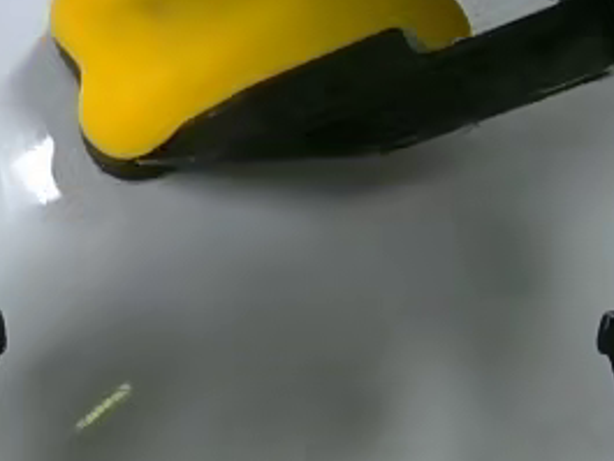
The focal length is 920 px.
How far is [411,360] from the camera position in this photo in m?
0.15

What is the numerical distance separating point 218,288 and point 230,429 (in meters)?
0.02

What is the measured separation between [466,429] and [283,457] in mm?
33

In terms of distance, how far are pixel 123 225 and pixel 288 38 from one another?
0.04 metres

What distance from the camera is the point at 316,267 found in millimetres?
153

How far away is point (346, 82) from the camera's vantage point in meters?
0.13

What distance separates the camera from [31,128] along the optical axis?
0.465ft

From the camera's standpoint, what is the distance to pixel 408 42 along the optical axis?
133 millimetres

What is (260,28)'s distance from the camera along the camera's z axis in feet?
0.47

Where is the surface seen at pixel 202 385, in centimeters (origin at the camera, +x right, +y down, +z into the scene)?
(-1.6, 2.4, 14.0)

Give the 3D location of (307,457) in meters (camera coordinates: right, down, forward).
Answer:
(0.000, 0.036, 0.143)

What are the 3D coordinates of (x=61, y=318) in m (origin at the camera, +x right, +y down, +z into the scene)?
(-0.037, 0.013, 0.135)

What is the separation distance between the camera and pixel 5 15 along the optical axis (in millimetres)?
145

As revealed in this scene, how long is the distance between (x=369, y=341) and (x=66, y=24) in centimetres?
7.0

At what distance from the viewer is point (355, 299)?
0.15 metres

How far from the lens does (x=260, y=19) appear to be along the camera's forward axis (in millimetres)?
144

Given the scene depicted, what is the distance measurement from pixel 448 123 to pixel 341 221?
0.03 meters
